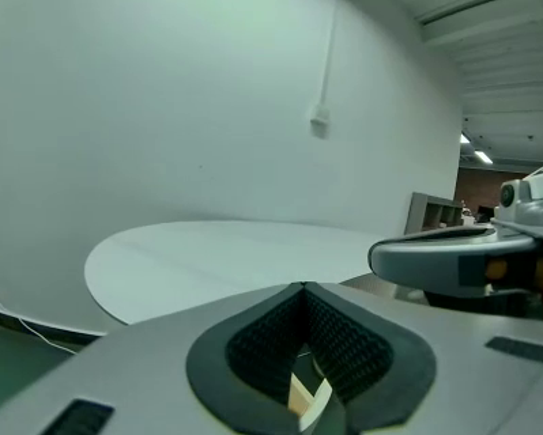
Operator: How far does the spot at 286,200 lie from the point of view of this shot, in centimeters?
Robot: It's about 103.1 cm away.
Operator: Which is the far one, the spot at 157,258 or the spot at 173,233?
Robot: the spot at 173,233
Operator: So how far away from us is the spot at 138,273 in this picture, in centimeters?
Robot: Its depth is about 42.2 cm.
Operator: What is the direct line distance between the spot at 236,219 and the spot at 173,233, in centimeters?
Robot: My estimate is 33.3 cm.
Operator: which one closer to camera, the spot at 445,71 or the spot at 236,219?
Robot: The spot at 236,219.
Operator: Let me know the depth of the spot at 342,146. Give it in centimeters.
Robot: The depth is 106.2 cm.
